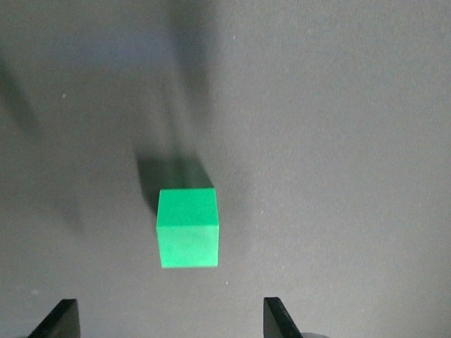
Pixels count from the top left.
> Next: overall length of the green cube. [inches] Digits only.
1.9
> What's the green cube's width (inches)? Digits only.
1.3
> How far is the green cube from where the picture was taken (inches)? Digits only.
7.2
